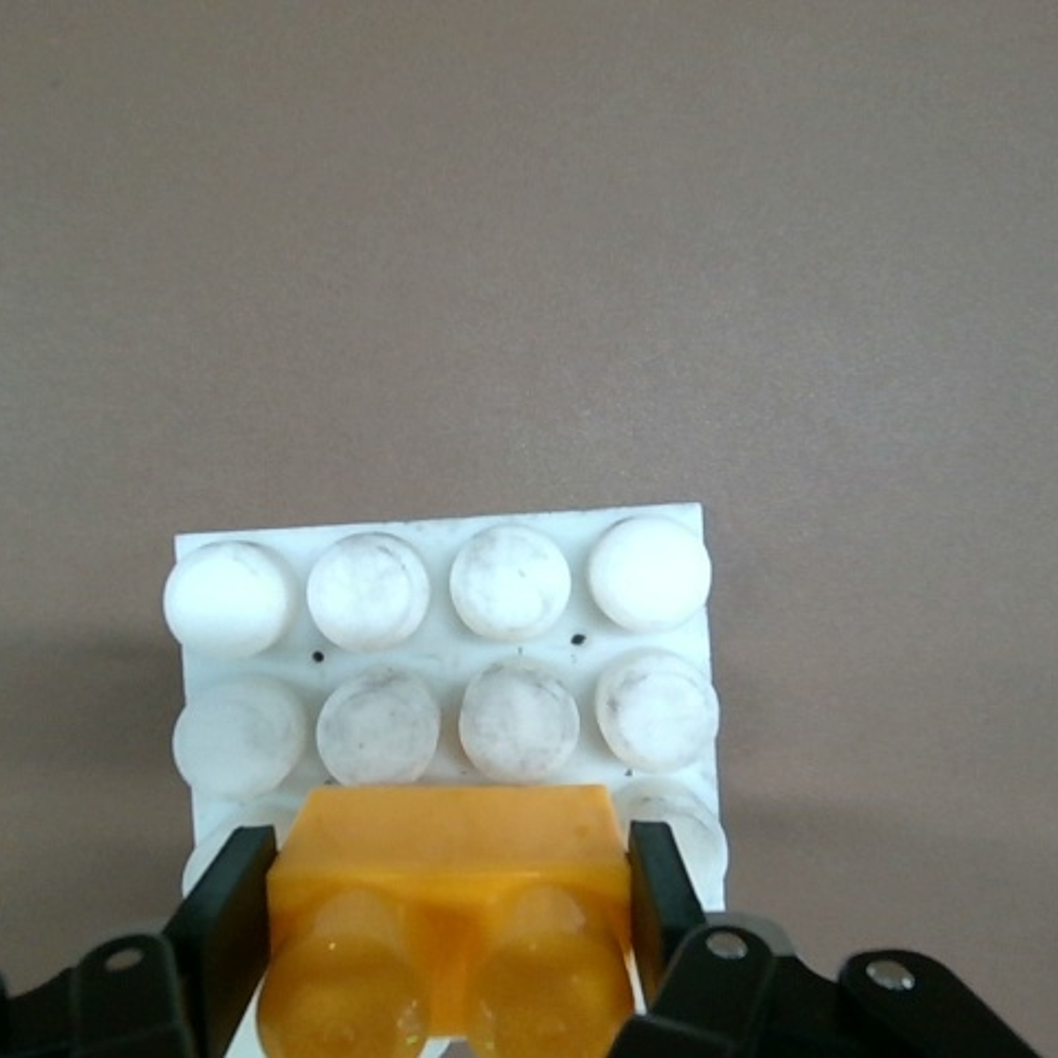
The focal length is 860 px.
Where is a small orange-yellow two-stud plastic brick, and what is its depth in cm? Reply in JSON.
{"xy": [435, 909], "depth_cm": 13.9}
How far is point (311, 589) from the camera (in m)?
0.191
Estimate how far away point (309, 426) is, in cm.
21.1
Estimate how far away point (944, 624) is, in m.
0.215
